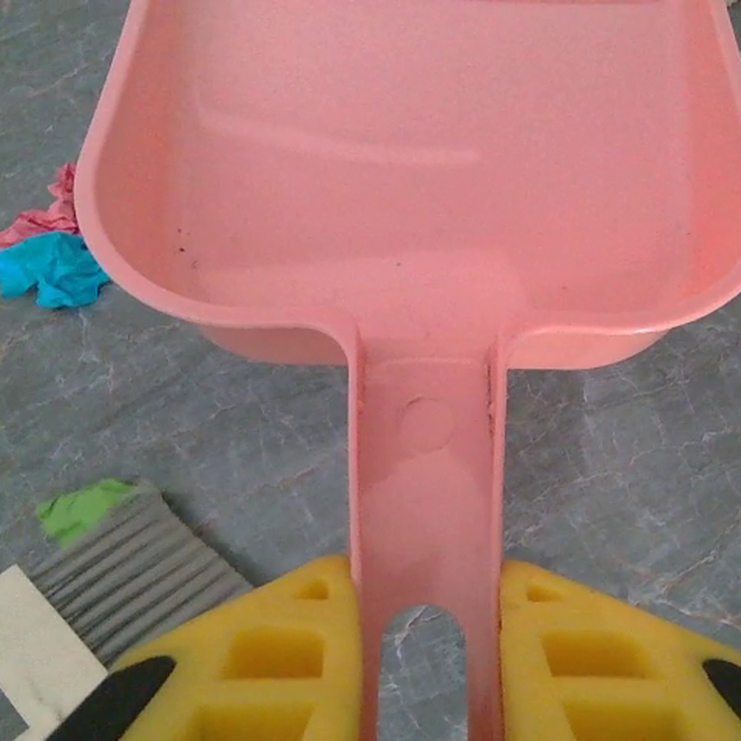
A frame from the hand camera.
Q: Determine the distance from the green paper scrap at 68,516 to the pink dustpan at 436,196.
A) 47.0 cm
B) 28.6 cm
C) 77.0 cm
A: B) 28.6 cm
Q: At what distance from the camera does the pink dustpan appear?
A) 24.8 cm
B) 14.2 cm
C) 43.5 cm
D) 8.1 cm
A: B) 14.2 cm
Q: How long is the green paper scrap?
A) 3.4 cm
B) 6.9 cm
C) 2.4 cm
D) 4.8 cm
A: D) 4.8 cm
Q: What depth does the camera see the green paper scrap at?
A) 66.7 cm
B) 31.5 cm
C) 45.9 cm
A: B) 31.5 cm
